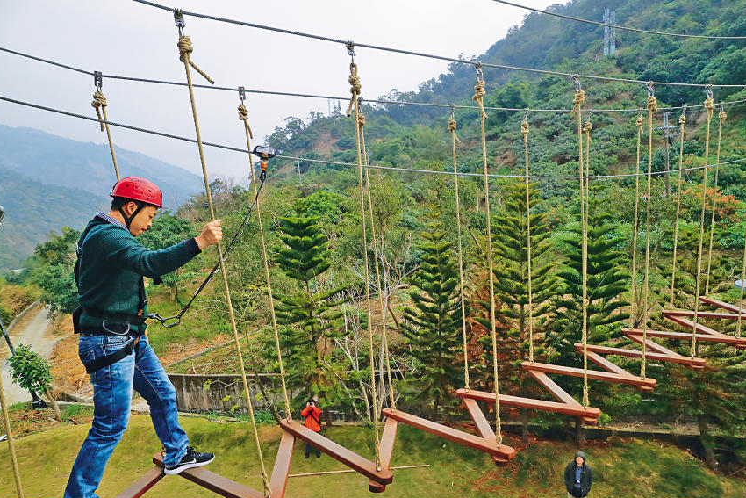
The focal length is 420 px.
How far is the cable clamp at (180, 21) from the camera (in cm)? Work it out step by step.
Edge pixels: (178, 8), (180, 37)
Real span ≈ 12.6 cm
Span in the image = √((180 - 178)² + (37 - 8)²) = 29 px
Distance = focal length · real span / span in the image = 420 · 12.6 / 29 = 182.5 cm
